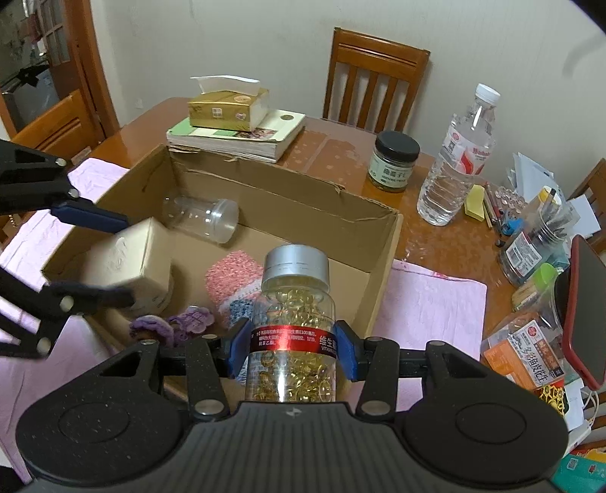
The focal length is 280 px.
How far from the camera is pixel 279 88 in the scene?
116.6 cm

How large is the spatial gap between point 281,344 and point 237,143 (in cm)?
41.9

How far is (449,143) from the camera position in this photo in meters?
0.305

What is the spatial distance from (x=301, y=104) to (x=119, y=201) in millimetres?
1161

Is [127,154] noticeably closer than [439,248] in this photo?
No

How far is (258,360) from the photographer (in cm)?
12.3

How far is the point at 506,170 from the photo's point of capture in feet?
2.880

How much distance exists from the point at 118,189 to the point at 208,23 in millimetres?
1310

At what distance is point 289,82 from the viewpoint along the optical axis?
3.676ft

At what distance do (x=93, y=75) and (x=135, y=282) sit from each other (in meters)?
2.180

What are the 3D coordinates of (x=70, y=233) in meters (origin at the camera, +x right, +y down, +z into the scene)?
(-0.225, -0.027, 0.219)

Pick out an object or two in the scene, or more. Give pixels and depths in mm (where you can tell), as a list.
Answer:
- nail-glue box (129, 262): 146 mm
- water bottle (458, 159)
- open cardboard box (288, 201): 306 mm
- purple scrunchie (171, 322)
- tissue box (231, 110): 439 mm
- clear plastic jar (201, 218)

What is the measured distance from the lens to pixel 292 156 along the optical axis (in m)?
0.473

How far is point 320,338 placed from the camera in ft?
0.408

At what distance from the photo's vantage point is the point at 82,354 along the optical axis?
0.251 m

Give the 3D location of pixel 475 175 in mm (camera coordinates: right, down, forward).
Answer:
(245, -114, 311)

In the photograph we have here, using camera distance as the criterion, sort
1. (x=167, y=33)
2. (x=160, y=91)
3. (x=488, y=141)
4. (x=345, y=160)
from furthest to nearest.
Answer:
(x=160, y=91) → (x=167, y=33) → (x=345, y=160) → (x=488, y=141)

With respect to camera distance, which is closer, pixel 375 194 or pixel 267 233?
pixel 267 233
